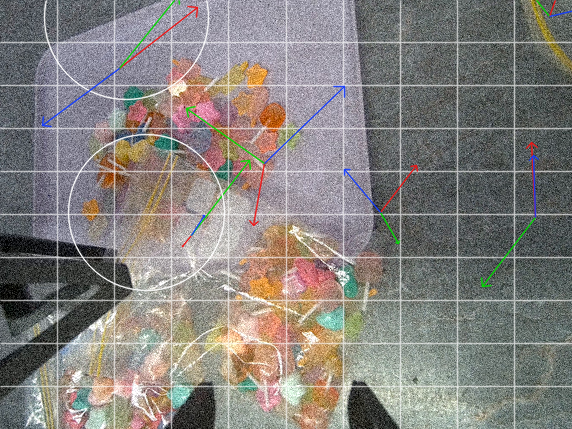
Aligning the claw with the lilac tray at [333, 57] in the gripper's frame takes 4.8cm to the right and 11.0cm up.
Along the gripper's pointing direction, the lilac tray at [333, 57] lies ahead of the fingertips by 24.0cm.
